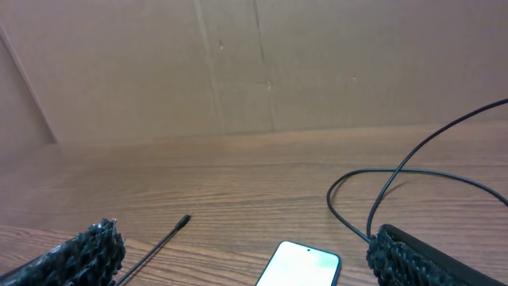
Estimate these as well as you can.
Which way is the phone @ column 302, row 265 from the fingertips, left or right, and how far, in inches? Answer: It's 2 inches right.
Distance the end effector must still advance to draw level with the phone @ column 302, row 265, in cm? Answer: I'd say 13 centimetres.
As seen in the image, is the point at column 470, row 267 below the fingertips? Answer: Yes.
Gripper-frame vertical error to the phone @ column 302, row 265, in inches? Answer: Move 7 inches down.
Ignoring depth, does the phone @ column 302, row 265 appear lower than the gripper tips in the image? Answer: Yes.
